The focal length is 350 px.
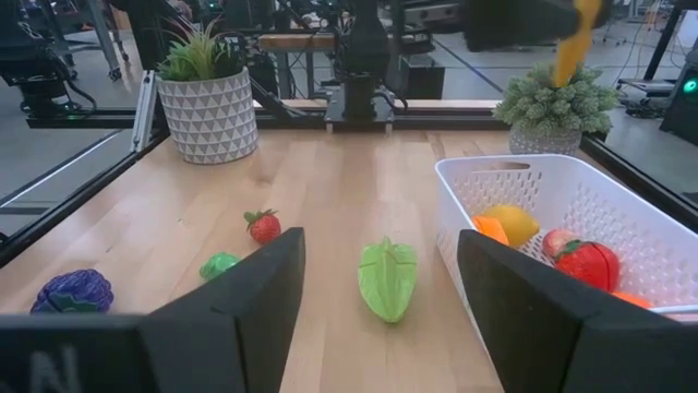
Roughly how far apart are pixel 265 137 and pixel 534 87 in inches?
17.05

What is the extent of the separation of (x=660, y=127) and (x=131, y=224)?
388.2cm

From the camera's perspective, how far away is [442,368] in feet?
0.831

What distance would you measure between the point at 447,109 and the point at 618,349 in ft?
2.319

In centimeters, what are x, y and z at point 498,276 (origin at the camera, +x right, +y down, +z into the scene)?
(3.7, 2.0, 8.5)

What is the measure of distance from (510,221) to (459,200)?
0.053m

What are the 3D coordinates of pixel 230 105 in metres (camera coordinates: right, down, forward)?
(-0.169, -0.128, 0.511)

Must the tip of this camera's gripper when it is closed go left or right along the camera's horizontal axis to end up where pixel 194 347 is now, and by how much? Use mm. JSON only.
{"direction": "left", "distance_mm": 29}

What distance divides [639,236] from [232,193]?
435 millimetres

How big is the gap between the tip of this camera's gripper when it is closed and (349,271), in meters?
0.237

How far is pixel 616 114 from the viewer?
128.73 inches

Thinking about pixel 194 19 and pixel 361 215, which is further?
pixel 194 19

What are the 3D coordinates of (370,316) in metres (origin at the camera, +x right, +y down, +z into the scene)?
(0.019, 0.102, 0.294)

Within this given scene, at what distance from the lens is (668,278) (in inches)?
10.62

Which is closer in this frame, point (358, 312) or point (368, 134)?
point (358, 312)

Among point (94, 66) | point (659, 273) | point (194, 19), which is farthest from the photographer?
point (94, 66)

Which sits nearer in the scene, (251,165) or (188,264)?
(188,264)

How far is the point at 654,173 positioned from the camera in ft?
7.506

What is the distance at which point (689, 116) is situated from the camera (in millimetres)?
2714

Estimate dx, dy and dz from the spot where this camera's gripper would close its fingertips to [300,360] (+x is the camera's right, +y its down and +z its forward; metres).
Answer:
(-0.045, 0.104, 0.150)

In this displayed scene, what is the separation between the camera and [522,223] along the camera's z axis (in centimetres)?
33.4

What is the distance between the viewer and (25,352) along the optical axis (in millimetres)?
33

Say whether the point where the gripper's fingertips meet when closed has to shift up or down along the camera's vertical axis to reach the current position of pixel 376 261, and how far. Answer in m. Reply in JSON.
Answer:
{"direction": "down", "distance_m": 0.039}

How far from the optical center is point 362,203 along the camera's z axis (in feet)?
1.451

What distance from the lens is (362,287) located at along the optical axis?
290 mm

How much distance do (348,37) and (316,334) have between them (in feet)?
1.529

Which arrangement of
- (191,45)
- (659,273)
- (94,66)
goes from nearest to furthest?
(659,273) → (191,45) → (94,66)
